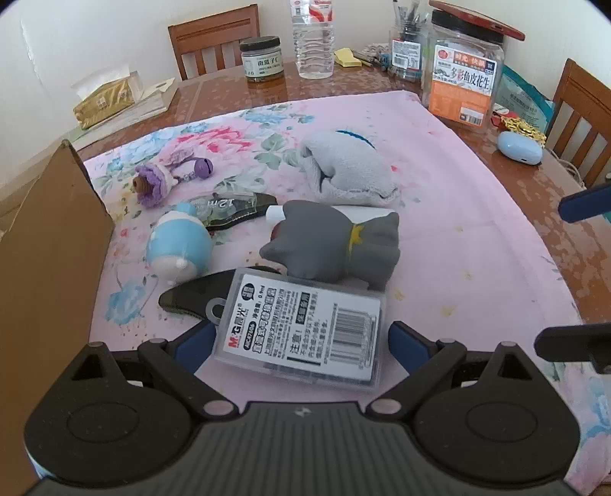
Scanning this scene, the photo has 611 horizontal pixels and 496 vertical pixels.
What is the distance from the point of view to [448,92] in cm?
26.0

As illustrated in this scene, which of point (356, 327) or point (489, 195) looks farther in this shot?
point (489, 195)

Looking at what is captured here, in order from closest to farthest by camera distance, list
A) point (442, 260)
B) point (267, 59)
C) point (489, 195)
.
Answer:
point (442, 260)
point (489, 195)
point (267, 59)

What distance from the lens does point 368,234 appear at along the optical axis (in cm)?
15.0

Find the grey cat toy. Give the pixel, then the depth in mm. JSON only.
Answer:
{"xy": [336, 244], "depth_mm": 152}

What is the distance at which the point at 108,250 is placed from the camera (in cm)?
21.9

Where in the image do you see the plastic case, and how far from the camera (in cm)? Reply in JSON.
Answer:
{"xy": [301, 324], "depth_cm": 14.3}

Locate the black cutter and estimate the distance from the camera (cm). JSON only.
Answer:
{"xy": [190, 294], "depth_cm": 17.1}

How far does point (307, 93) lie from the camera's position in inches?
14.66

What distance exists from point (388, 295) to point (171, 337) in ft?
0.460

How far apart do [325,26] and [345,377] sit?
47.2cm

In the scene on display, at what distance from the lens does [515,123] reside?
28.4 centimetres

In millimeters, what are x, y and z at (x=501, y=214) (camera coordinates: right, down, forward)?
(172, -36, 198)

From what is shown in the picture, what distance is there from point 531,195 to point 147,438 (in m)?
0.329

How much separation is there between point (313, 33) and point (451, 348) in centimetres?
46.2

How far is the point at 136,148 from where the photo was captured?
1.087ft

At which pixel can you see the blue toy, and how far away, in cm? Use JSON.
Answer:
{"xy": [179, 248], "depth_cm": 16.1}

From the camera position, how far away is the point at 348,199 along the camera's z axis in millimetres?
192

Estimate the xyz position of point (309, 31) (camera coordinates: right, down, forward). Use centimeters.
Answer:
(1.2, -35.4, 34.2)

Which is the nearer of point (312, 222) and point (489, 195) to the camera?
point (312, 222)

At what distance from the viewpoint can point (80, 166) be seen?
0.181 metres

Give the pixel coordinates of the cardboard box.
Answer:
(49, 267)
